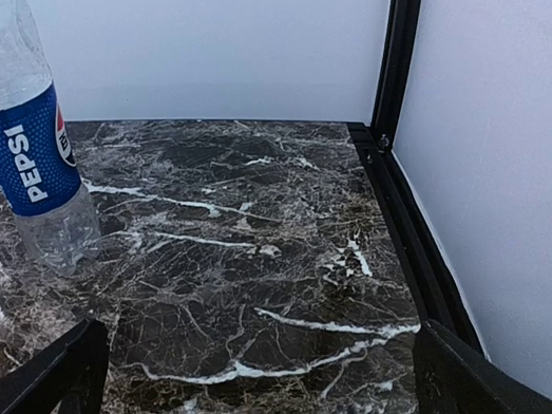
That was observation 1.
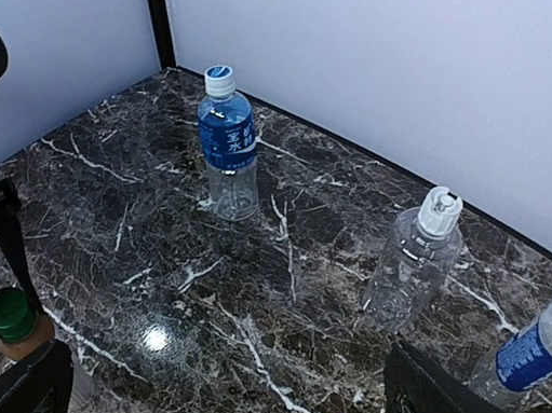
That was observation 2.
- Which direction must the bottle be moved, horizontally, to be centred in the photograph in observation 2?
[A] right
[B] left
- [B]
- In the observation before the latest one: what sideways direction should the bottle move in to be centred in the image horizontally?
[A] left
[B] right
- [B]
